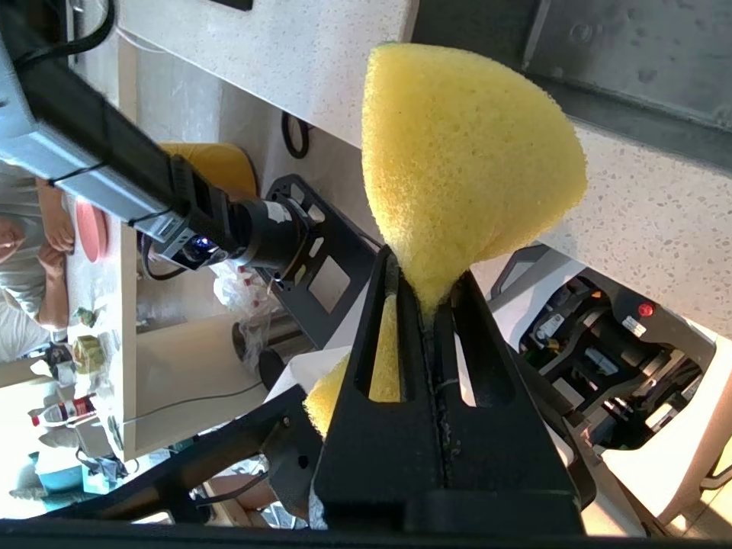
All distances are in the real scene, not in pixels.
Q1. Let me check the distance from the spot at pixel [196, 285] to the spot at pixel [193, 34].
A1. The 3D distance between the spot at pixel [196, 285] and the spot at pixel [193, 34] comes to 240.6 cm.

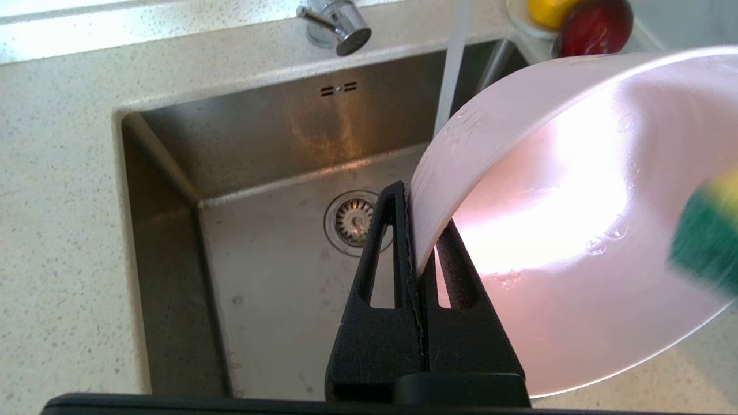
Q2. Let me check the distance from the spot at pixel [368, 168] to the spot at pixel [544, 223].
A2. The 3D distance between the spot at pixel [368, 168] and the spot at pixel [544, 223] comes to 45.3 cm.

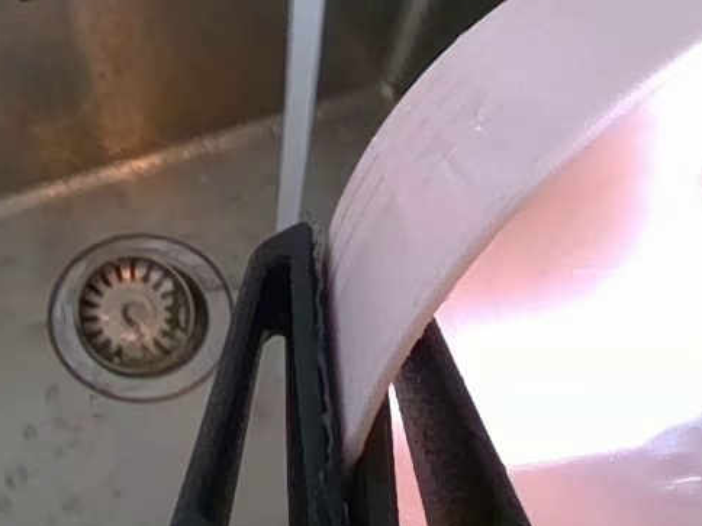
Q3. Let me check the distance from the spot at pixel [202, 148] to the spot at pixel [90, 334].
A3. The 3D distance between the spot at pixel [202, 148] and the spot at pixel [90, 334] comes to 14.4 cm.

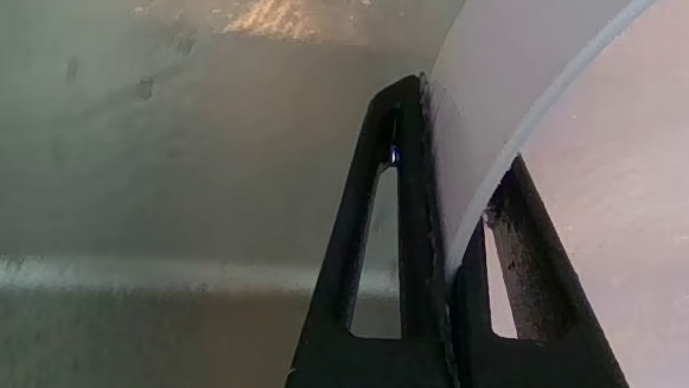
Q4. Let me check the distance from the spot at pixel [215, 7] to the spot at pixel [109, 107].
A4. The 3D distance between the spot at pixel [215, 7] and the spot at pixel [109, 107] comes to 5.6 cm.

